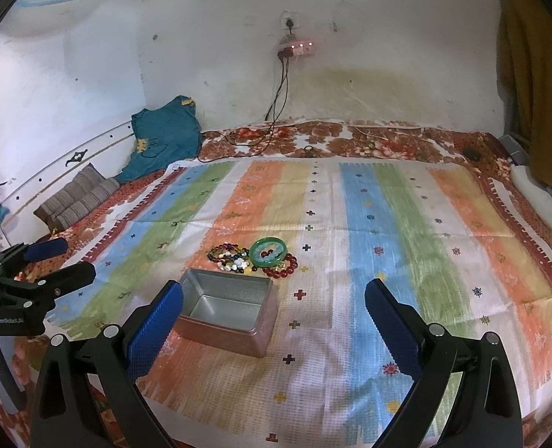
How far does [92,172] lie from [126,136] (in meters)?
0.367

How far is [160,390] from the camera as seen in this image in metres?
0.216

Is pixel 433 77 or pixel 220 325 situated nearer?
pixel 220 325

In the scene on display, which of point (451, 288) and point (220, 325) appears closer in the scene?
point (220, 325)

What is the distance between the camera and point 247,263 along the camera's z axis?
42.8 centimetres

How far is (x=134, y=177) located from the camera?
885 mm

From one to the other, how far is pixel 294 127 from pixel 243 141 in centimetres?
25.6

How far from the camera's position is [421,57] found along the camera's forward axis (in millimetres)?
684

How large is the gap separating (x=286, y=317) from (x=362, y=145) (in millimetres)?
791

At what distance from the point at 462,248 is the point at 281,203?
46.3 cm

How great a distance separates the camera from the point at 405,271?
0.365 metres

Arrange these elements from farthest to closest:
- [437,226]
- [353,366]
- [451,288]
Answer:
[437,226] → [451,288] → [353,366]

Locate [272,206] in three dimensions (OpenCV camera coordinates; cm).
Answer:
(-1.0, -4.5, 58.6)

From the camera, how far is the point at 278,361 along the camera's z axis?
262 millimetres

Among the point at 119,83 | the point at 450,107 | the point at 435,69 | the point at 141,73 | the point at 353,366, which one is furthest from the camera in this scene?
the point at 141,73

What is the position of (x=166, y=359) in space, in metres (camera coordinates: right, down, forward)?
(-0.161, 0.200, 0.264)

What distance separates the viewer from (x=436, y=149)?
0.765m

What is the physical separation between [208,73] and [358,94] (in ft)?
2.588

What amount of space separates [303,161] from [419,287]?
0.621 metres

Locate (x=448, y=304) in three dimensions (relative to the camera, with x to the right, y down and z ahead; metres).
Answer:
(0.288, 0.136, 0.283)

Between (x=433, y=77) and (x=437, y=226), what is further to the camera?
(x=433, y=77)

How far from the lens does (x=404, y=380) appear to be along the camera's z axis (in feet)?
0.687

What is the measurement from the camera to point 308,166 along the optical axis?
2.524ft
